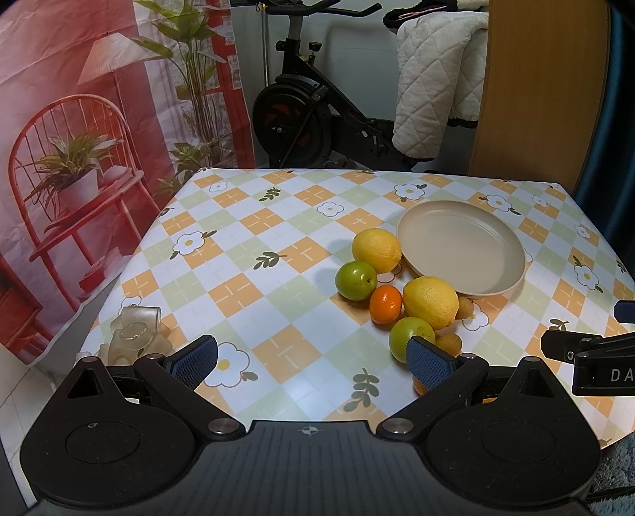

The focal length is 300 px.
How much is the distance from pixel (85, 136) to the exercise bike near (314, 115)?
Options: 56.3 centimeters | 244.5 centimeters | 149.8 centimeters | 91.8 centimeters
91.8 centimeters
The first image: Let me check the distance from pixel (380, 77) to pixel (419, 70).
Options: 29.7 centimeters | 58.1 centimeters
58.1 centimeters
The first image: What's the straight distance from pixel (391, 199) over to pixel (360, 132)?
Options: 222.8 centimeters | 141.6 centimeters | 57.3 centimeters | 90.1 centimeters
57.3 centimeters
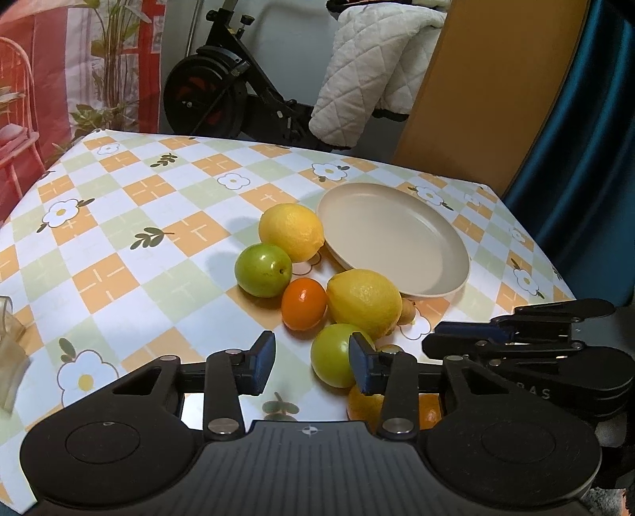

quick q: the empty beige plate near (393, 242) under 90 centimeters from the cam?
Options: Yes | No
Yes
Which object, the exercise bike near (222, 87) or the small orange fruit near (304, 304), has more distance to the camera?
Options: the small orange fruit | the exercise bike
the exercise bike
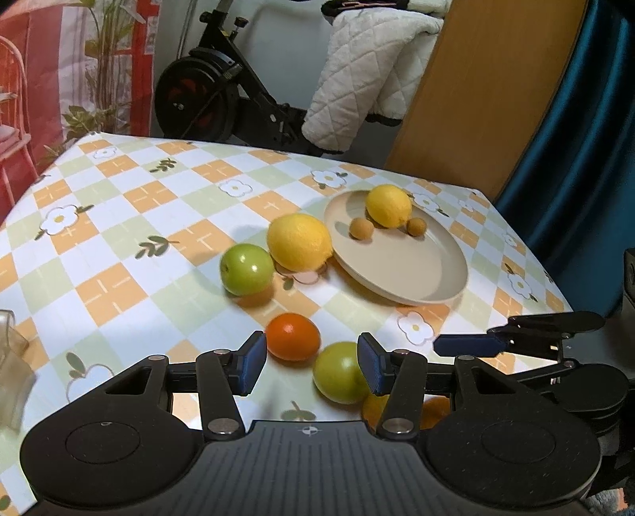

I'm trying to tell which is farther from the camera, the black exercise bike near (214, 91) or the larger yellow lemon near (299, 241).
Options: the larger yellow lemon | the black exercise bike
the black exercise bike
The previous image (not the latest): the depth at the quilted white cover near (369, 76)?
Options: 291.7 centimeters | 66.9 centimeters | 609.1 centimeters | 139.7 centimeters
66.9 centimeters
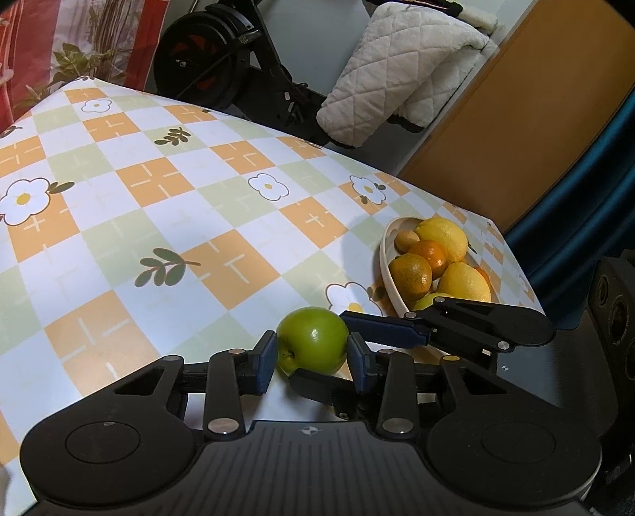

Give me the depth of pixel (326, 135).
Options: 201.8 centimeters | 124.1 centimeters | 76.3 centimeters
76.3 centimeters
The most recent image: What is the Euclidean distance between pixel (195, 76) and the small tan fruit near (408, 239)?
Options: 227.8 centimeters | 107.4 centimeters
107.4 centimeters
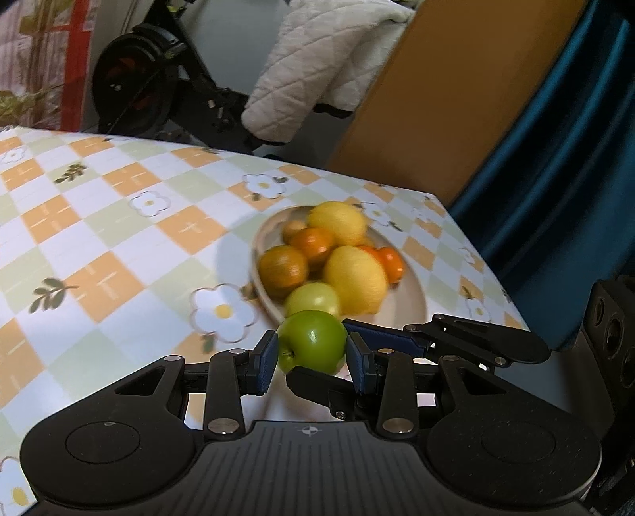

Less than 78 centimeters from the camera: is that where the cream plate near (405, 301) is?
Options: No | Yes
Yes
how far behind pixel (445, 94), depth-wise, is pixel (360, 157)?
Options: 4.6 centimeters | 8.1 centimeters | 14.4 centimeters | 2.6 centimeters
14.4 centimeters
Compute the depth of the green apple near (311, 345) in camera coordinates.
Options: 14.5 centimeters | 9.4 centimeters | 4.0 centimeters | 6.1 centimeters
14.5 centimeters
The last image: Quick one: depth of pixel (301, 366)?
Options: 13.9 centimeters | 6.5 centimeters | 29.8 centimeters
13.9 centimeters
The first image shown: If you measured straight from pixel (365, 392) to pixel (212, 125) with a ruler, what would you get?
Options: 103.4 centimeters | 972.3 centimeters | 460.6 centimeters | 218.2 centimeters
103.4 centimeters
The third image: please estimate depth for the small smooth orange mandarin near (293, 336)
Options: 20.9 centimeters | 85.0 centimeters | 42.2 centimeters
20.9 centimeters
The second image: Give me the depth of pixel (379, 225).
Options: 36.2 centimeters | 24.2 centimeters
36.2 centimeters
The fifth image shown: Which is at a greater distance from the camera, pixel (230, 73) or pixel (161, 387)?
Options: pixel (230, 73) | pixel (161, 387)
pixel (230, 73)
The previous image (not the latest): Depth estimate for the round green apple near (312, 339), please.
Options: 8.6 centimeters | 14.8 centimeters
14.8 centimeters
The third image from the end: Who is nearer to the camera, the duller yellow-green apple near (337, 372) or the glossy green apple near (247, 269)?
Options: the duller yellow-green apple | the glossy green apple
the duller yellow-green apple
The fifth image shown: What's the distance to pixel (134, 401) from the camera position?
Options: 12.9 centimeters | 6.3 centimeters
6.3 centimeters
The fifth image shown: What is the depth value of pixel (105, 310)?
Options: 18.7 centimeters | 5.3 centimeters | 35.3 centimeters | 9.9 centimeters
18.7 centimeters
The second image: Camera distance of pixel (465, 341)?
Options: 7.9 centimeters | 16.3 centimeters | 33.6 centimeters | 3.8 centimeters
16.3 centimeters
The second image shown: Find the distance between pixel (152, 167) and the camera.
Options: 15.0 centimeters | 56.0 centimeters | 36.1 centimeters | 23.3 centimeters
36.1 centimeters
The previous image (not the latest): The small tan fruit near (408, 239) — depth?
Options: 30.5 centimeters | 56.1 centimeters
30.5 centimeters
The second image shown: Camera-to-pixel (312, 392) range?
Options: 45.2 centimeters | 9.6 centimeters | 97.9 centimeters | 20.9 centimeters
20.9 centimeters
